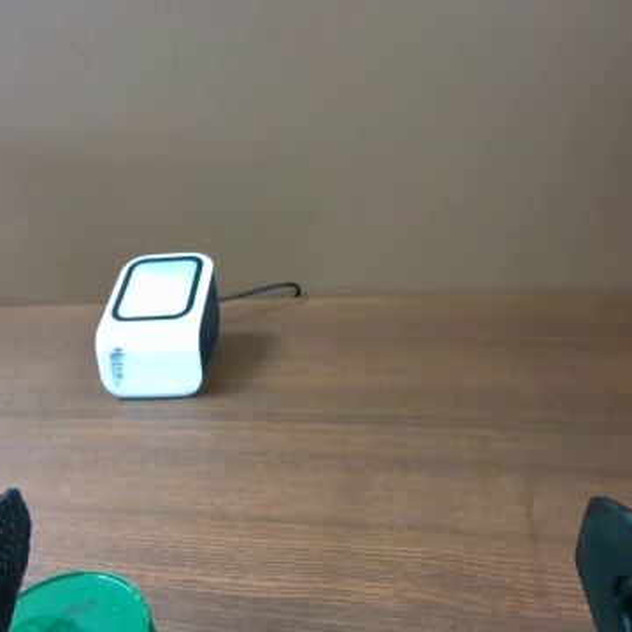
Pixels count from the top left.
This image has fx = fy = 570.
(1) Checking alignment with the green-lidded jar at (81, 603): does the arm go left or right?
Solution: left
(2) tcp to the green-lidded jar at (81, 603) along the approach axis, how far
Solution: 2.9 inches
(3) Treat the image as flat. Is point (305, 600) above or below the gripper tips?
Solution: below
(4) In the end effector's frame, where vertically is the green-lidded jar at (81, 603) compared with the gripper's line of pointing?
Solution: down: 4.4 inches
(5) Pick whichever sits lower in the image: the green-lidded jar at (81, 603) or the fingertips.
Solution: the green-lidded jar at (81, 603)
